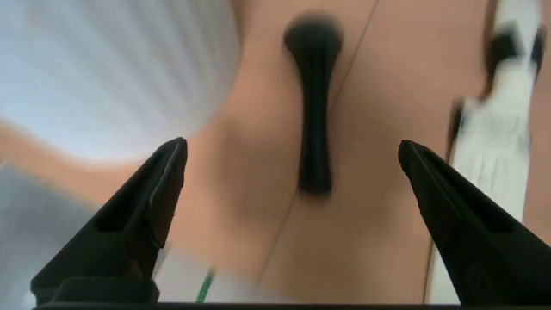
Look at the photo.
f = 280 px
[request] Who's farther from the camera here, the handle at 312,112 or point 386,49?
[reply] point 386,49
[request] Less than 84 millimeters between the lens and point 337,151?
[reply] no
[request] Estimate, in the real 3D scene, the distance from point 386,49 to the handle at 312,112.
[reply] 10.8 centimeters
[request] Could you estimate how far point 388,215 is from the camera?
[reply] 18.5 centimeters
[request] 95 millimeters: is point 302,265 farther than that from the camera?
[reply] yes
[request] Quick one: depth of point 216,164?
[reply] 19.6 centimeters
